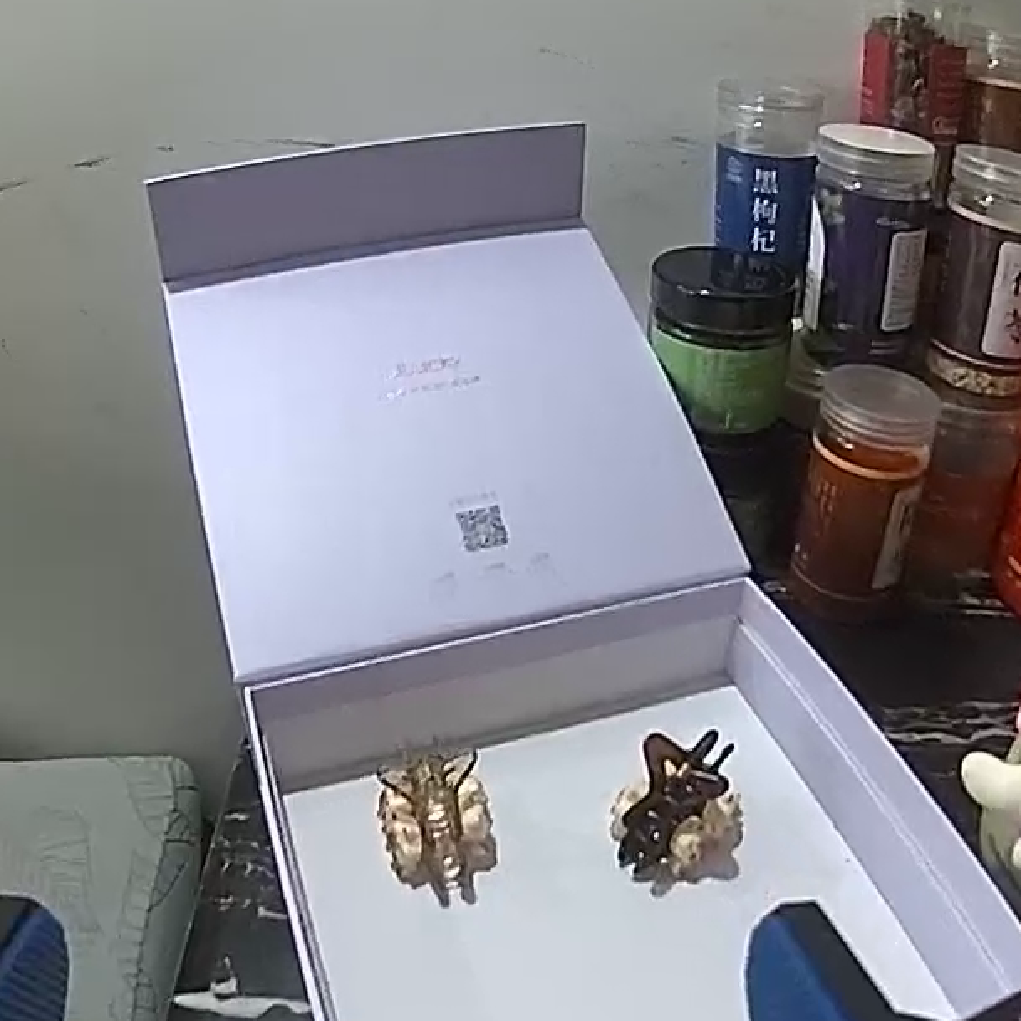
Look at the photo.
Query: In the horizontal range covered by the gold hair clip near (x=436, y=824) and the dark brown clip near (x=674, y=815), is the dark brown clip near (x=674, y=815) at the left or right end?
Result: right
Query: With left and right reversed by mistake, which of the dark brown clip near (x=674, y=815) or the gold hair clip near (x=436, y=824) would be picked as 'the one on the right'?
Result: the gold hair clip
